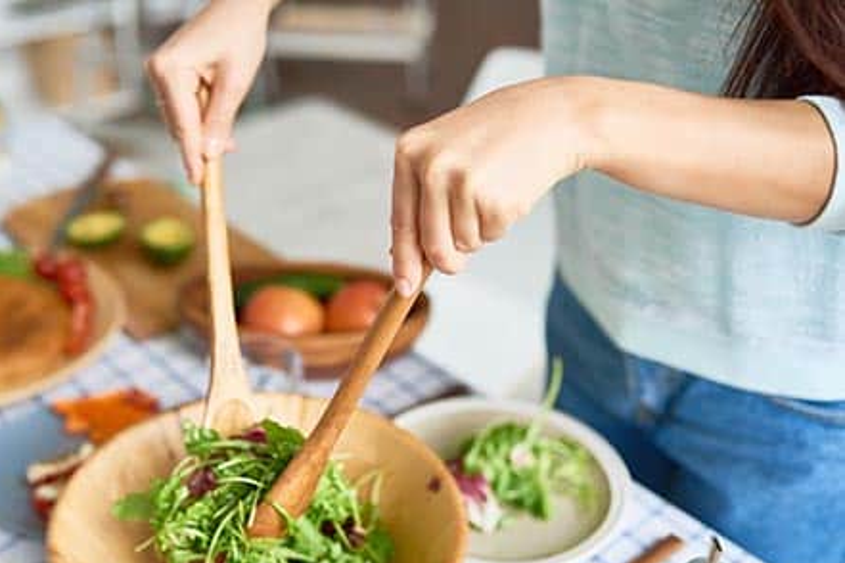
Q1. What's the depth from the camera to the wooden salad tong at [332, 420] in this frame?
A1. 41.6 in

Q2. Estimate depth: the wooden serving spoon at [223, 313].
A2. 45.5 in

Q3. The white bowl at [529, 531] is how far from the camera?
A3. 47.8 in

